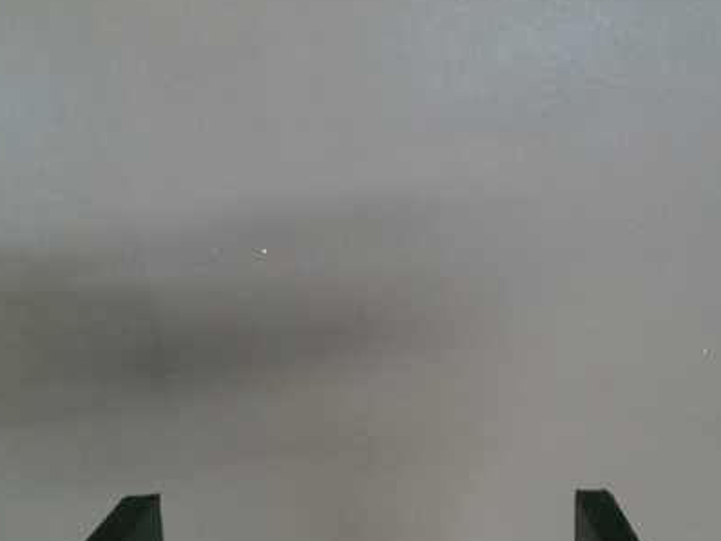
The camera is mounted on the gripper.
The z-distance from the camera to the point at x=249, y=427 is 654mm.
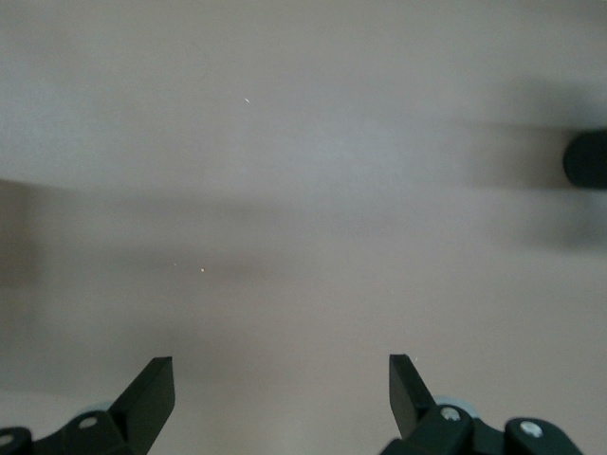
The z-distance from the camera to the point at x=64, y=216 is 570mm.
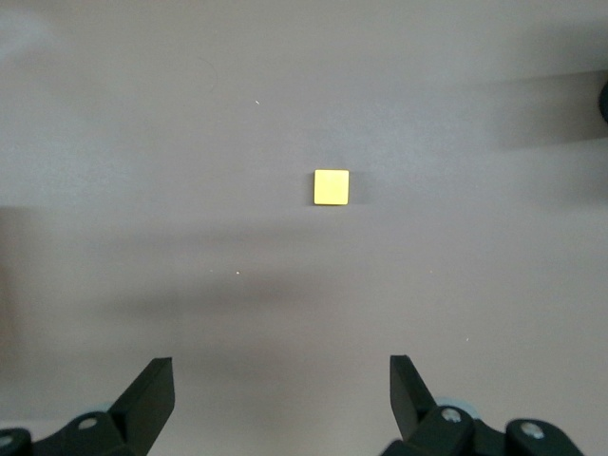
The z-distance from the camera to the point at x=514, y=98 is 547mm.
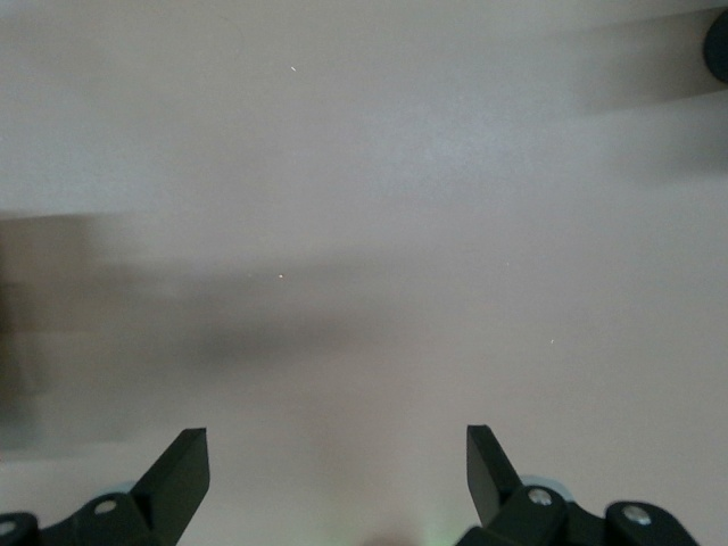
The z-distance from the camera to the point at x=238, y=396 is 654mm.
